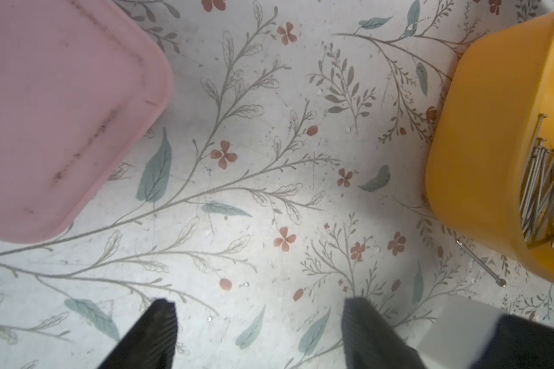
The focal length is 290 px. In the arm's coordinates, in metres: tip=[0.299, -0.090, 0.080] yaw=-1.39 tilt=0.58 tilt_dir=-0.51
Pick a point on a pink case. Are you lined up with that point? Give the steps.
Pink case: at (10, 83)
Spot straight below the gripper: (208, 245)
Offset right in the image ≈ -0.075 m
Offset up in the image ≈ 0.072 m
Image right, in the arm's axes = (cos(yaw), sin(yaw)) = (cos(-1.39), sin(-1.39)) = (0.180, -0.984)
Image up, in the arm's axes = (-sin(yaw), cos(yaw)) = (0.984, 0.180)
Move = offset right × image right + offset up × image up = -0.075 × (0.180, -0.984) + 0.072 × (0.984, 0.180) = (0.057, 0.087) m
Target = tip + move = (0.299, -0.090) + (0.057, 0.087) = (0.356, -0.003) m
Length of the move = √(0.057² + 0.087²) = 0.104 m
Lined up (within 0.02 m)? 0.104 ≥ 0.02, so no
